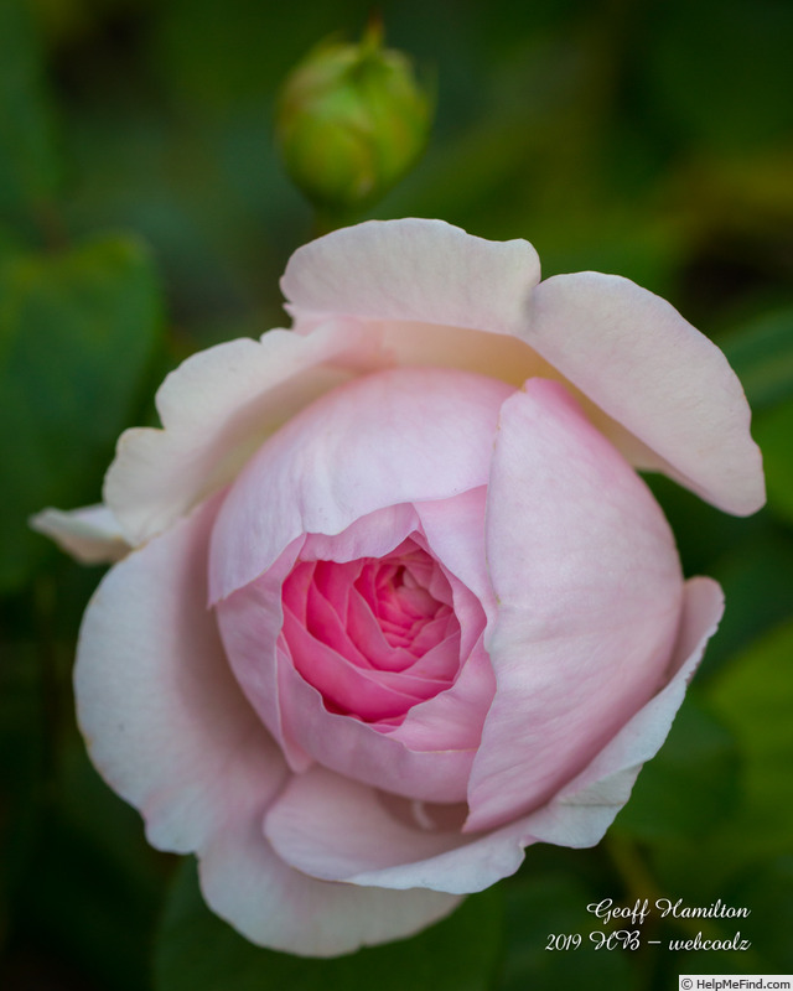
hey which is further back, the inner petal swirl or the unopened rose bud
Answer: The unopened rose bud.
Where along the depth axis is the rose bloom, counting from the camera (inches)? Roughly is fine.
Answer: 6 inches or so.
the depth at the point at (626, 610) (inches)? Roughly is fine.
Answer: I'd say 6 inches.
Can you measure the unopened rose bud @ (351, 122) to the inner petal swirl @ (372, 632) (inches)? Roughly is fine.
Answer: Roughly 3 inches.
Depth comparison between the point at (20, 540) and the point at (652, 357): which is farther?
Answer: The point at (20, 540) is further.
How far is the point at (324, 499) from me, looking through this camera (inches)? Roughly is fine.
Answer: Roughly 6 inches.
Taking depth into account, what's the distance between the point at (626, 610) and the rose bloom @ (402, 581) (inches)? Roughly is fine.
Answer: The distance is about 1 inch.
